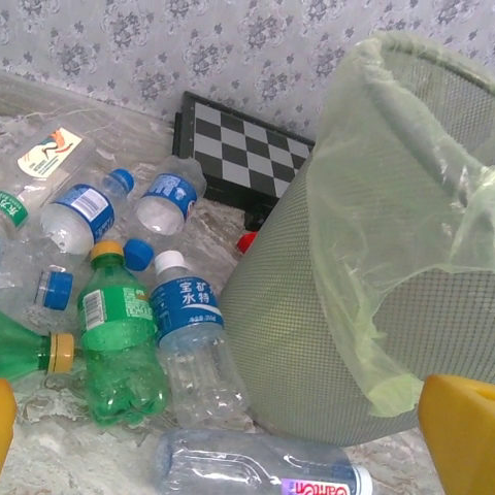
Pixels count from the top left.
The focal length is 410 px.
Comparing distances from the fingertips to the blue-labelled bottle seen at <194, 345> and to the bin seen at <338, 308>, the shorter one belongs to the bin.
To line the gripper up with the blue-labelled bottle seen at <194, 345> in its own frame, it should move 16 mm to the left and 146 mm down.
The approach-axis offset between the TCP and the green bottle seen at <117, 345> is 179 mm.
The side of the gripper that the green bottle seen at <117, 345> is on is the left.
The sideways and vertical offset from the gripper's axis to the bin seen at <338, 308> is 74 mm to the right and 64 mm down.
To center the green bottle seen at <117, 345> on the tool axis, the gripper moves 74 mm to the left and 130 mm down.
